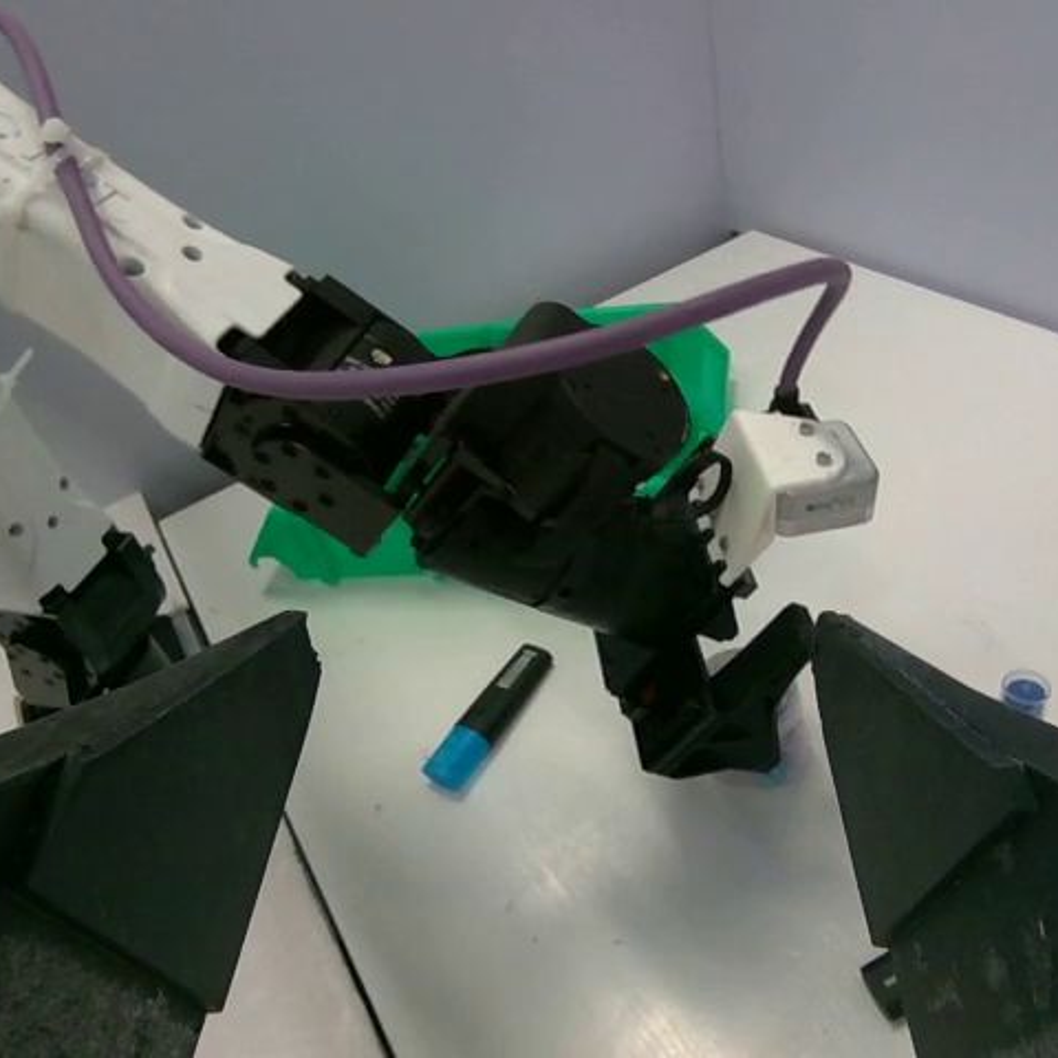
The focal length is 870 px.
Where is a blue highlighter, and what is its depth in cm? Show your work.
Position in the image: (459, 754)
Edges: (437, 786), (540, 648)
Span in the image = sqrt((540 - 437)**2 + (786 - 648)**2) = 172 px
Real span ~ 10.3 cm
Depth = focal length * real span / span in the image = 870 * 10.3 / 172 = 52.1 cm
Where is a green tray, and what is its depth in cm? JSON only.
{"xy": [695, 358], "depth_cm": 73.4}
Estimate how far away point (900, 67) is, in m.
0.734
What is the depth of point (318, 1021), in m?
0.402
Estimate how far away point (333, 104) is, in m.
0.723
